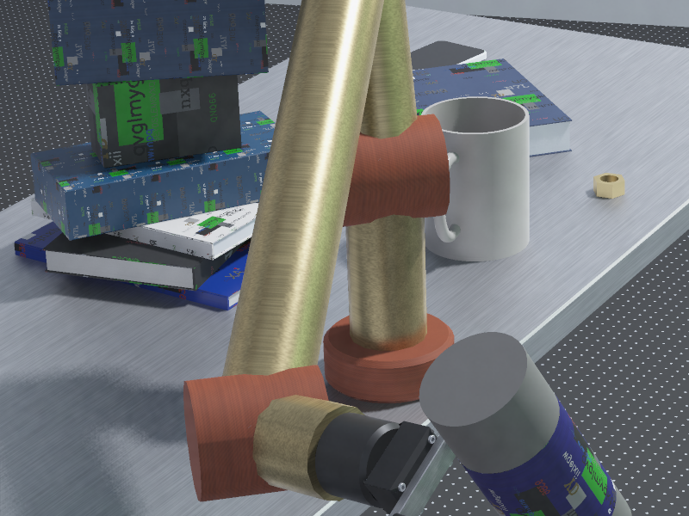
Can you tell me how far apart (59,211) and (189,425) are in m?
0.498

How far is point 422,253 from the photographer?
1.556 m

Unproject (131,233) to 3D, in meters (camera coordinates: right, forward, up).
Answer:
(-0.178, 1.775, 0.020)

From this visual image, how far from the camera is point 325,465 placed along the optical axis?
122.7cm

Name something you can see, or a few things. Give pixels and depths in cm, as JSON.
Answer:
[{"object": "box", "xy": [149, 185], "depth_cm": 175.4}, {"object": "nut", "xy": [609, 185], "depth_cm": 190.2}]

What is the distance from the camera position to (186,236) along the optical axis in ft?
5.717

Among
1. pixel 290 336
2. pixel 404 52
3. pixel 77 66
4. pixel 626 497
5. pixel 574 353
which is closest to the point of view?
pixel 290 336

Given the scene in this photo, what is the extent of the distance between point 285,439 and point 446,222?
0.572m

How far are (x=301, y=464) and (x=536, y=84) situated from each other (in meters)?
1.023

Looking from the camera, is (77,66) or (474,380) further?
(77,66)

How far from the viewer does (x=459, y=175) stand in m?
1.763

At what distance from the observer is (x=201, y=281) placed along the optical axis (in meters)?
1.738

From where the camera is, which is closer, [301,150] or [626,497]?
[301,150]

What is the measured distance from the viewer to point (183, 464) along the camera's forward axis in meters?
1.496

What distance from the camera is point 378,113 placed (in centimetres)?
151.0

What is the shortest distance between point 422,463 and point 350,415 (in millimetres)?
60

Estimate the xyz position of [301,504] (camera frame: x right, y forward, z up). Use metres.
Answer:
(-0.029, 1.441, -0.167)

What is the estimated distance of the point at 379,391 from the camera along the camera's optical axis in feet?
5.118
